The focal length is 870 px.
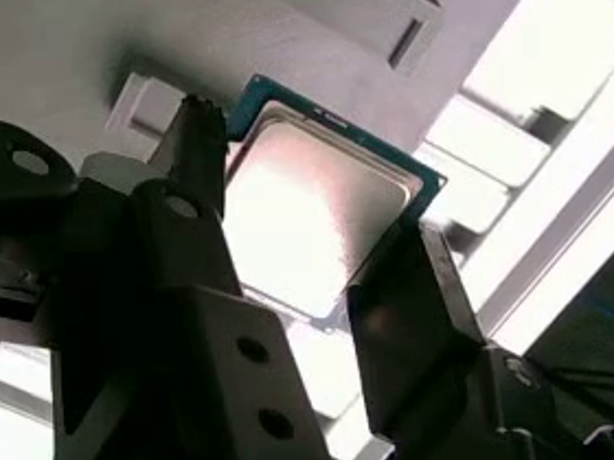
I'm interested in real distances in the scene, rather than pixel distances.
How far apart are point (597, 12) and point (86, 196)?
15.7cm

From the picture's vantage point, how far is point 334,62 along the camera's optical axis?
22.0 centimetres

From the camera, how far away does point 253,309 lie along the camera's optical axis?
0.321 feet

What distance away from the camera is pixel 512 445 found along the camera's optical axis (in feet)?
0.343

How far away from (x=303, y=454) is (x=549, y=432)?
0.046 metres

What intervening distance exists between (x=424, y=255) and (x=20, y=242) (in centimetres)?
6.9

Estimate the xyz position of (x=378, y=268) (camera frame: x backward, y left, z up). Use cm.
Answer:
(-15.9, -1.3, -0.7)

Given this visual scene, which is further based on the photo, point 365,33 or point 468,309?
point 365,33

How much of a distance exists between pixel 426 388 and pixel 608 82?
135mm

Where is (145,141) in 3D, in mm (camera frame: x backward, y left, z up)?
(-225, 42, 23)

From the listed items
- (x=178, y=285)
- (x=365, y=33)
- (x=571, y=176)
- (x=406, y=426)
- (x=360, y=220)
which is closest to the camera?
(x=178, y=285)

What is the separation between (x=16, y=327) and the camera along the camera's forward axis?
116 millimetres

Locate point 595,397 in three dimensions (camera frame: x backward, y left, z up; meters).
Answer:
(-1.221, -0.396, -0.232)

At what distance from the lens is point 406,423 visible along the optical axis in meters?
0.130

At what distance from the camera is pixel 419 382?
132 millimetres

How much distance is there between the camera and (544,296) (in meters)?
0.266

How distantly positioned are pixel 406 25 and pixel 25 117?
99 mm

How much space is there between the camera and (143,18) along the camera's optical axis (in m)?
0.212

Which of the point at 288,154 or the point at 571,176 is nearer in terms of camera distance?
the point at 288,154

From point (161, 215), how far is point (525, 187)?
160 millimetres

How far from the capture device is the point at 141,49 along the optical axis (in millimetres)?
216

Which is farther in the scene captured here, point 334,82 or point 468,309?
point 334,82

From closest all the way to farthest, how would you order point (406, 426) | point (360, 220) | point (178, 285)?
point (178, 285)
point (406, 426)
point (360, 220)
